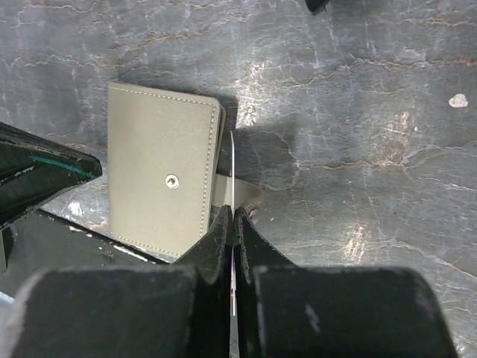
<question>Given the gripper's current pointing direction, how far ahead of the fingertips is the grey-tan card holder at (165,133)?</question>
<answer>4.7 cm</answer>
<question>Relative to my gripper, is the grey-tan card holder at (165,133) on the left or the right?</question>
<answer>Left</answer>
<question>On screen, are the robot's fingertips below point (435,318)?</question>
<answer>No</answer>
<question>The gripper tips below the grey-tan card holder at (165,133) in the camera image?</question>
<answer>Yes</answer>
